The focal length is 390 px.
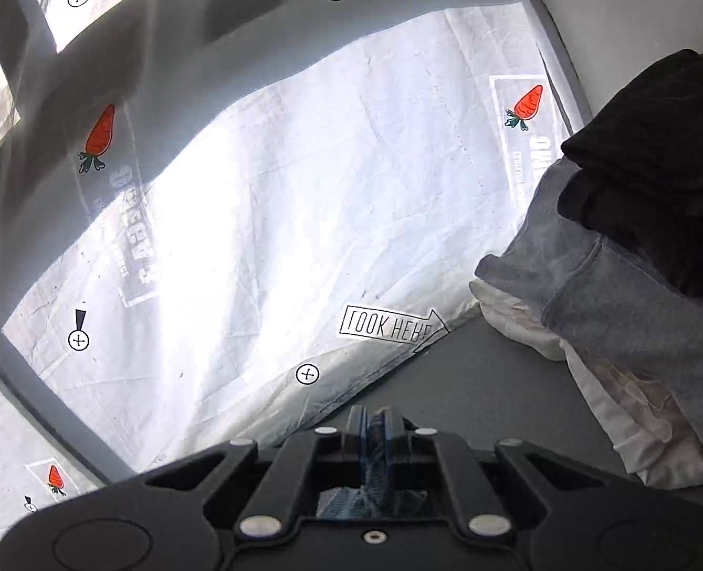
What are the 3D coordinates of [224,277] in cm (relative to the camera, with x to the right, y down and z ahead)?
(-13.9, -1.0, 41.4)

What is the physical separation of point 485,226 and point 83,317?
502 mm

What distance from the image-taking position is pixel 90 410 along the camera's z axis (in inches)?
15.70

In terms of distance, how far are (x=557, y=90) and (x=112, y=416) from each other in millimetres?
727

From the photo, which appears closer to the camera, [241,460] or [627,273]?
[241,460]

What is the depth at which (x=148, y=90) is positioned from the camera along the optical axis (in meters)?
0.322

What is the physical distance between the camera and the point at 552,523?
0.048 metres

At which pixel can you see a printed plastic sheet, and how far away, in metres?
[264, 214], 0.407 metres

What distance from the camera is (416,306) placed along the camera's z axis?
49.4cm

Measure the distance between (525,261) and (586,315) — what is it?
0.077m

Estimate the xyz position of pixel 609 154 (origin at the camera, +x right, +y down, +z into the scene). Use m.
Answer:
(0.162, -0.088, 0.201)

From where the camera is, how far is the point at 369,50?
373 millimetres

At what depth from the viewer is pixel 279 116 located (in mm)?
375

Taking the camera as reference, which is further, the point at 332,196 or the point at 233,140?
the point at 332,196

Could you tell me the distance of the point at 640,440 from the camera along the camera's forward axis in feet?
0.650

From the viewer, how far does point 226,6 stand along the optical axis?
314 mm

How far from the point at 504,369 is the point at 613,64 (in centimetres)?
42.0

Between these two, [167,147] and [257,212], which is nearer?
[167,147]
